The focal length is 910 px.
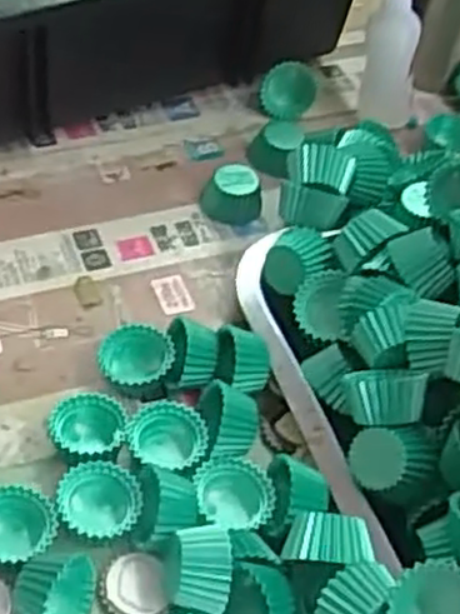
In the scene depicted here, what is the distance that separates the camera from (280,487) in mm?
362

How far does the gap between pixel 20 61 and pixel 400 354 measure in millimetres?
223

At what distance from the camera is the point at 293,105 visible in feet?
1.77

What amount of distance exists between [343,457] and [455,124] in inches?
9.82

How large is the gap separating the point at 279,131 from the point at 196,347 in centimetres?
16.5

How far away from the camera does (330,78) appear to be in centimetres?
57.2

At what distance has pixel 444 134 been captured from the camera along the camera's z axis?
527 millimetres

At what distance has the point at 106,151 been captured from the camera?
50.0 centimetres

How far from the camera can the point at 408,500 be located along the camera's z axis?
13.81 inches

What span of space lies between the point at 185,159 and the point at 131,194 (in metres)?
0.04

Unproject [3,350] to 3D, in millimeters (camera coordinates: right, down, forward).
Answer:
(-102, 20, 401)

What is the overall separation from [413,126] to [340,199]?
0.14 meters

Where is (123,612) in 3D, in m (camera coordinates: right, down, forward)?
(-0.039, 0.111, 0.328)

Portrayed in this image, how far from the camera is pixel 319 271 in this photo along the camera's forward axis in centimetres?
40.9

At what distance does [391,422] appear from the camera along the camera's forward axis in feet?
1.14

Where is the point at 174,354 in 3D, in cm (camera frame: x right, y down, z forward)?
(-2.5, 2.1, 39.4)

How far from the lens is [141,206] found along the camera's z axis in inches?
18.64

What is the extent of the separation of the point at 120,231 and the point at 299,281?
0.10m
